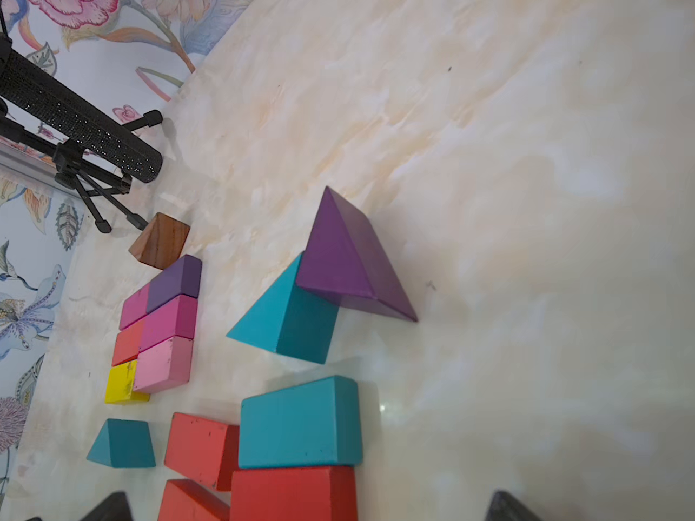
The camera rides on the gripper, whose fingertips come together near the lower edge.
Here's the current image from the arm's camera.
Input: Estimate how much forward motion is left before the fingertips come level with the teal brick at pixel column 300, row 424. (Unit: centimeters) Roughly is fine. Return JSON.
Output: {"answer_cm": 5}
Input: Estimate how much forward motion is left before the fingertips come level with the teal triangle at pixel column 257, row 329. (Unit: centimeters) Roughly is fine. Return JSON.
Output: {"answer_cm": 8}
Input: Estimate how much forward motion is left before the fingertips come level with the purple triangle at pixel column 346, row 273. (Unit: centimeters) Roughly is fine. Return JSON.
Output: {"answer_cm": 6}
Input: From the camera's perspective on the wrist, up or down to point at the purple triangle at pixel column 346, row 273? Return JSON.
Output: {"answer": "up"}
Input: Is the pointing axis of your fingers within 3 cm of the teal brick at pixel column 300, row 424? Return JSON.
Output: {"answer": true}
